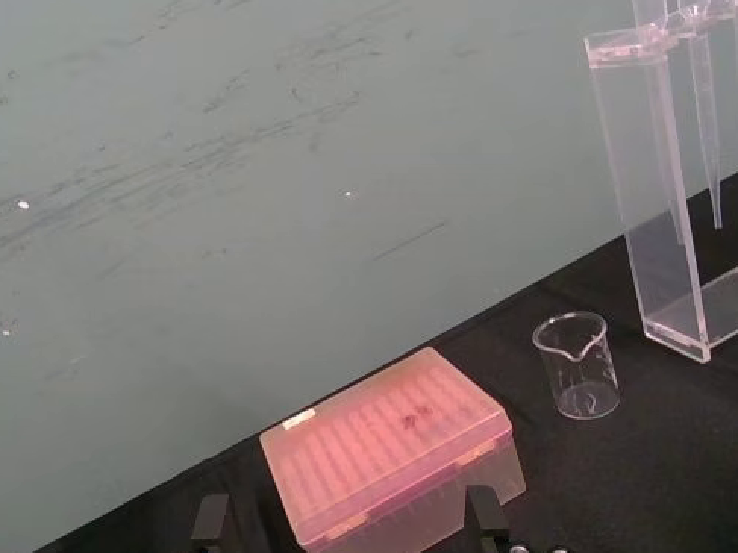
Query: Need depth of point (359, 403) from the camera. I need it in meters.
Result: I'd say 0.353 m.
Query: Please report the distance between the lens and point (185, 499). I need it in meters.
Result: Maybe 0.432 m.
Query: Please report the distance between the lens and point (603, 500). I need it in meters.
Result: It's about 0.293 m away.
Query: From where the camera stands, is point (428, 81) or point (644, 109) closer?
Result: Point (644, 109), it seems.
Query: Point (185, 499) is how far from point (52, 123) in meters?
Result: Somewhere around 0.366 m.
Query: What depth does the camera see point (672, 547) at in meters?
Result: 0.257 m from the camera.
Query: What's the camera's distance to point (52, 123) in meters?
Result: It's 0.544 m away.
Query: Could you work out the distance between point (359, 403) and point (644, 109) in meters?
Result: roughly 0.217 m
